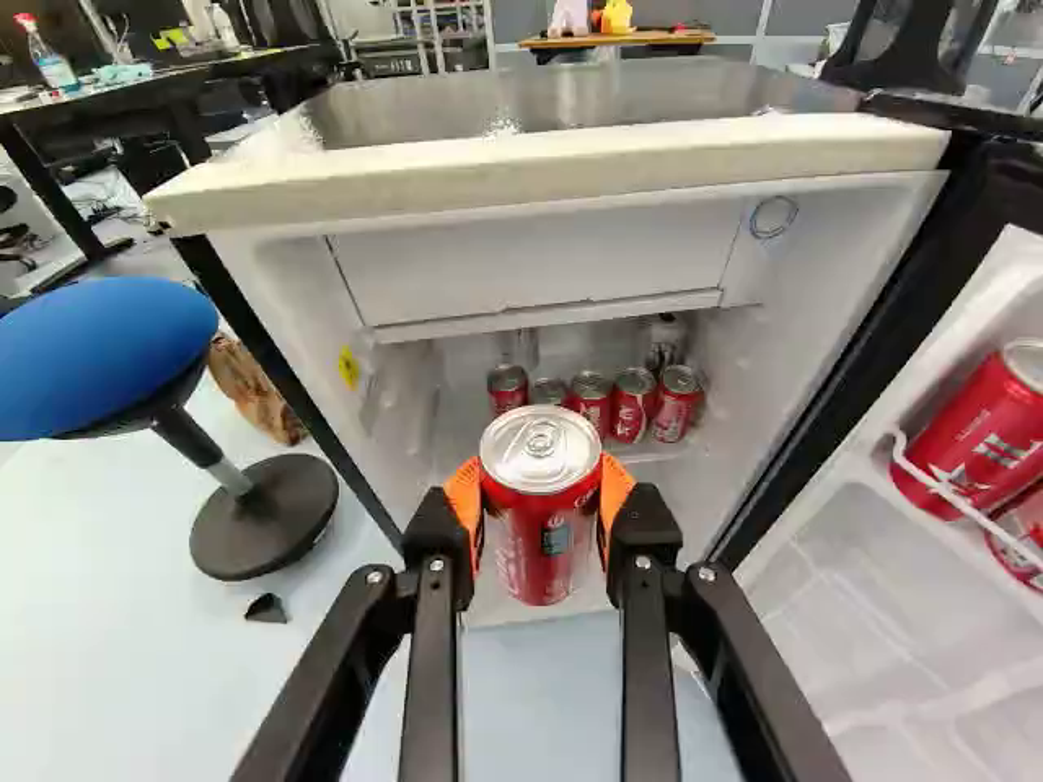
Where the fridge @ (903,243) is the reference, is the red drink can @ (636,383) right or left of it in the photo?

Left

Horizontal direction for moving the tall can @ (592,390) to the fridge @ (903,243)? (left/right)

Right

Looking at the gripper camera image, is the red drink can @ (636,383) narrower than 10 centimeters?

Yep

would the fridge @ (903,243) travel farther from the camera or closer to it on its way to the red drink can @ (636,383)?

Farther

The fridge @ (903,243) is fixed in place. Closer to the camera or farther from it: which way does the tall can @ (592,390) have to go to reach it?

Closer

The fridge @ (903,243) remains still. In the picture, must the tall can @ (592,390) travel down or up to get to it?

Up

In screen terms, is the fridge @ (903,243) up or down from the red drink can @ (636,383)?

Up

